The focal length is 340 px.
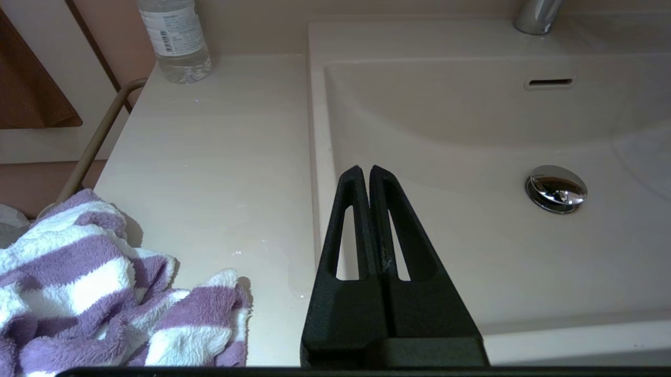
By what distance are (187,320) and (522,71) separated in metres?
0.45

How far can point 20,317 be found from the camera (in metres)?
0.18

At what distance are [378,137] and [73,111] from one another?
478 mm

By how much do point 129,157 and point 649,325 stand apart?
17.22 inches

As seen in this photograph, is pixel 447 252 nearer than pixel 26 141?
Yes

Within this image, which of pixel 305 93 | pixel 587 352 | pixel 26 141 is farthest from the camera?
pixel 26 141

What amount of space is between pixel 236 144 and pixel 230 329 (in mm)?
210

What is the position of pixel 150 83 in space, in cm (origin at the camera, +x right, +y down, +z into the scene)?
(-24.1, -14.3, 43.6)

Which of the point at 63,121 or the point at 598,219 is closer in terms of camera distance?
the point at 598,219

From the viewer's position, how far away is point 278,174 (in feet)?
1.14

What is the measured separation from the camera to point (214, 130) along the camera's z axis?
385mm

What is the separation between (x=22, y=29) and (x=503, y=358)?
2.035 ft

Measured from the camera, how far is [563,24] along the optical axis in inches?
18.52

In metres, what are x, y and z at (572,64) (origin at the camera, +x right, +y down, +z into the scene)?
(0.296, -0.163, 0.421)

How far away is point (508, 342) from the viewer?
19.7 cm

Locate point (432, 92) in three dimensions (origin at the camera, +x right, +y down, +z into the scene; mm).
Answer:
(121, -128, 430)

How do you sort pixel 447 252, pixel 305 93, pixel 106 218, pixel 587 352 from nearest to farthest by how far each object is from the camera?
pixel 587 352, pixel 106 218, pixel 447 252, pixel 305 93

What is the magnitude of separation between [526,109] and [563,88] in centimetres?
5.0

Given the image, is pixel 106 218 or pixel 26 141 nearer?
pixel 106 218

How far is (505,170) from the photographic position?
1.469 ft

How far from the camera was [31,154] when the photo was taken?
1.884 ft

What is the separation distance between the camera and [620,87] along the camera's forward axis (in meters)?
0.44

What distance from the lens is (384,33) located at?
1.459ft
